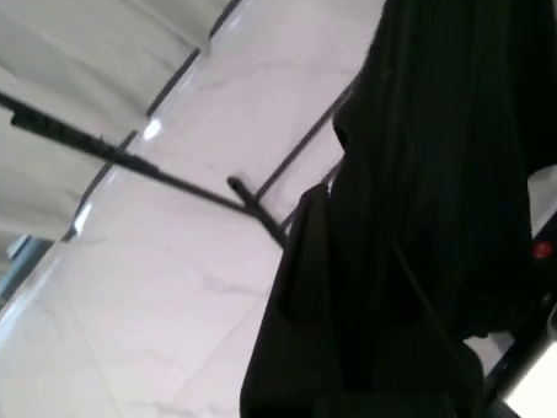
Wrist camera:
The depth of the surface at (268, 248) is 121.2 cm.
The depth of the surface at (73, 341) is 152.5 cm.
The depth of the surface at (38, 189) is 153.2 cm.
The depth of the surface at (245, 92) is 142.5 cm.
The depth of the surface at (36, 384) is 155.9 cm.
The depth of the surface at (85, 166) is 162.6 cm.
